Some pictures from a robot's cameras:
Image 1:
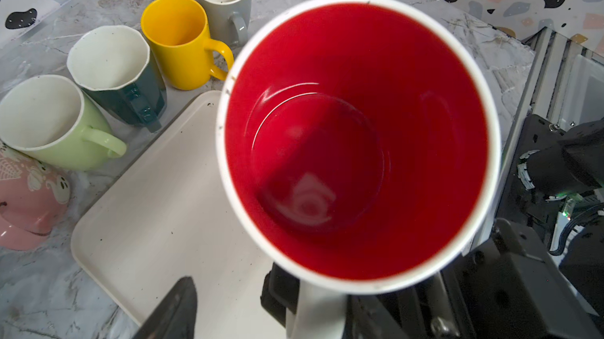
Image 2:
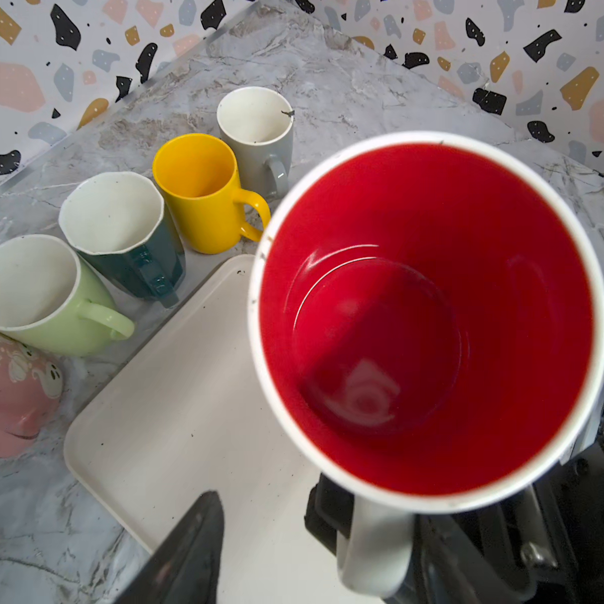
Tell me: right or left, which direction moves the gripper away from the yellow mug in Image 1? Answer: Right.
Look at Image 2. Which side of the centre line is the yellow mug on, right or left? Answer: Left.
